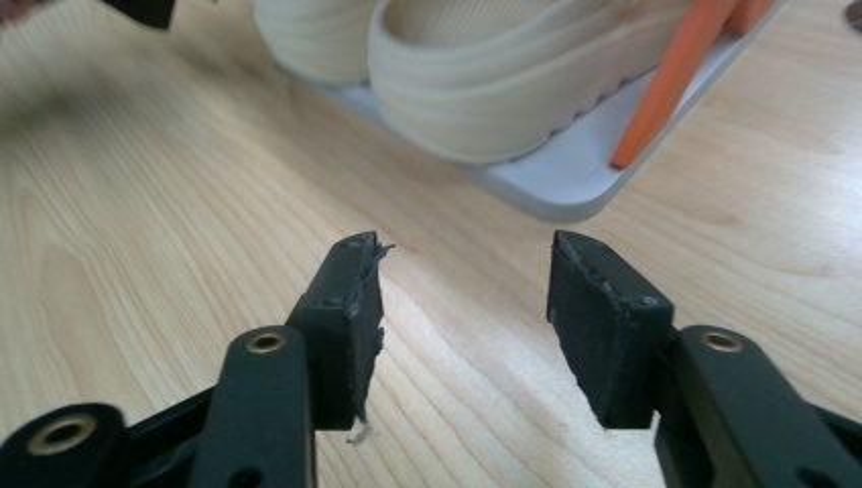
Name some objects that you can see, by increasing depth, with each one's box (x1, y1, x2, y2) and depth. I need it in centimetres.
beige shoe: [368, 0, 691, 165]; 16.2 cm
beige shoe: [254, 0, 376, 85]; 21.9 cm

